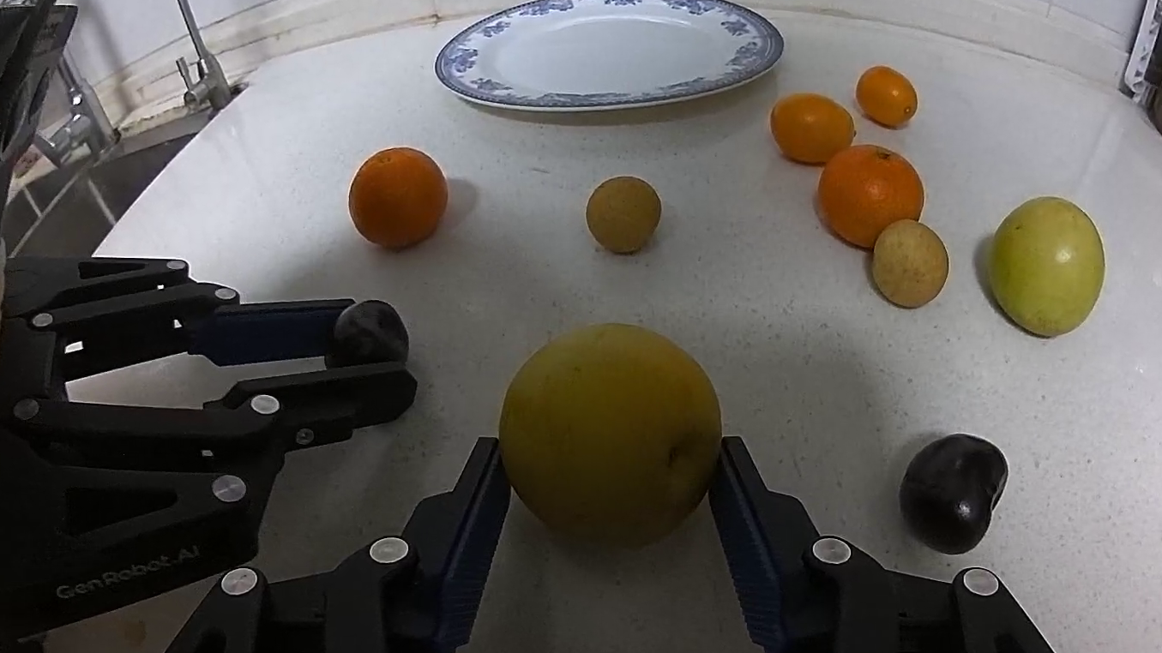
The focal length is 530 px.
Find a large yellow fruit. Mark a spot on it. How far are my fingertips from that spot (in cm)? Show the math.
Where the fingertips would meet: at (613, 453), depth: about 12.9 cm
Large yellow fruit: at (608, 420), depth: about 9.2 cm
Forward = object depth - fingertip depth = 9.2 - 12.9 = -3.7 cm
Right of the fingertips: about -0.1 cm
Down from the fingertips: about -1.7 cm
Total distance = sqrt(forward^2 + right^2 + down^2) = sqrt((-3.7)^2 + (-0.1)^2 + (-1.7)^2) = 4.1 cm
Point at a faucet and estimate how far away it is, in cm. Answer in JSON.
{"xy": [213, 91], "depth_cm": 36.5}
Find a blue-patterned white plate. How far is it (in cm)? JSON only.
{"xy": [603, 48], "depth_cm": 31.1}
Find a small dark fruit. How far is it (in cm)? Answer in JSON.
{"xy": [955, 477], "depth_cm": 10.0}
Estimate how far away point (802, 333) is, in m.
0.158
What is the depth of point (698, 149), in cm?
23.0
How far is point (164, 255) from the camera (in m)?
0.216
